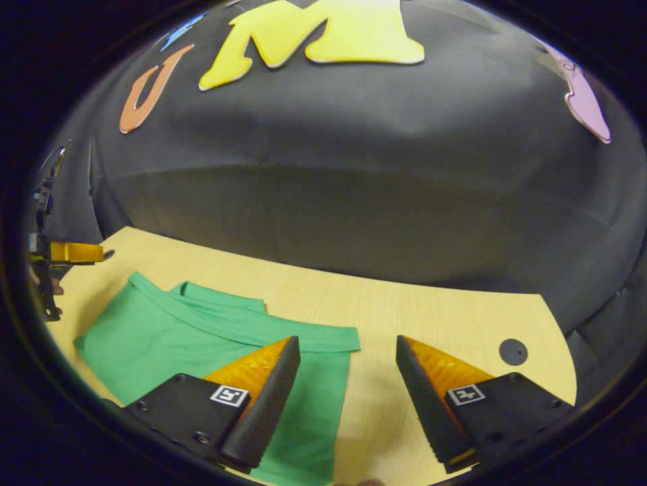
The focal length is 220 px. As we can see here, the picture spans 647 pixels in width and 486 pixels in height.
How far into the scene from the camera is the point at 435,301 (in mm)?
280

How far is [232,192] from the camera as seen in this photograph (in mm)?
307

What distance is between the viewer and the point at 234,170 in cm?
28.3

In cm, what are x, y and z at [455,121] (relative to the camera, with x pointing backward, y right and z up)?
(-17.0, 14.2, 15.7)

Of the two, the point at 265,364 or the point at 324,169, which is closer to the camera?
the point at 265,364

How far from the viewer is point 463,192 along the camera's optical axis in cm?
21.6

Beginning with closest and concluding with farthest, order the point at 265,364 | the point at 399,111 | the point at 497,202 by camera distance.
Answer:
the point at 265,364 < the point at 399,111 < the point at 497,202

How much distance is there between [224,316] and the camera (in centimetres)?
24.7

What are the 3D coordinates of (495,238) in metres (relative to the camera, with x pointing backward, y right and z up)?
(-0.236, 0.244, 0.009)

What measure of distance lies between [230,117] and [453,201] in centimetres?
33.1

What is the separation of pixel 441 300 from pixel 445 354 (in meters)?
0.212

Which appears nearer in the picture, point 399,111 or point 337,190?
point 399,111

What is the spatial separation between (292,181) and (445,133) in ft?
0.660

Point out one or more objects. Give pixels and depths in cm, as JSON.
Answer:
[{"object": "folded green shirt", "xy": [183, 331], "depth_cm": 21.6}]

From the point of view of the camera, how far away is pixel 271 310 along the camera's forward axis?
27.3 centimetres

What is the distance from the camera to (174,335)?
204mm

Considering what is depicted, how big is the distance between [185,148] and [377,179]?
0.328 m

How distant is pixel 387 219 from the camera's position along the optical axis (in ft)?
0.882
